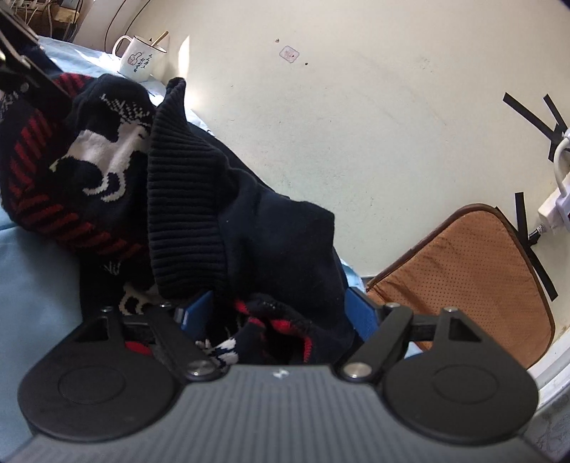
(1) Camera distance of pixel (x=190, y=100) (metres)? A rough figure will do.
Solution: Approximately 0.52 m.
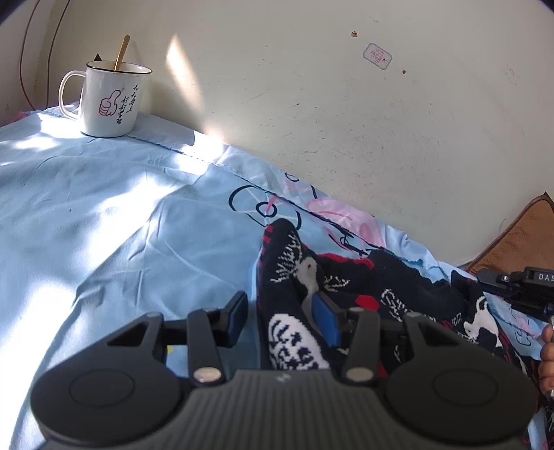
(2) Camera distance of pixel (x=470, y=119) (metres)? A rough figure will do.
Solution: Approximately 0.26 m.
